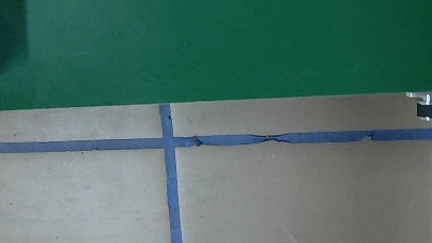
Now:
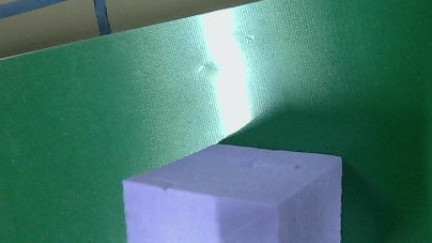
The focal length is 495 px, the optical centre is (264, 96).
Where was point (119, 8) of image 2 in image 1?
out of view
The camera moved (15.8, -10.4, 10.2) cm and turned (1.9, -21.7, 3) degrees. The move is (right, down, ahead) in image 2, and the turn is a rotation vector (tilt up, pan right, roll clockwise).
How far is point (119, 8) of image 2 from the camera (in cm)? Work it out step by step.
Match in image 1: out of view, so can't triangulate
Depth ≈ 31.5 cm
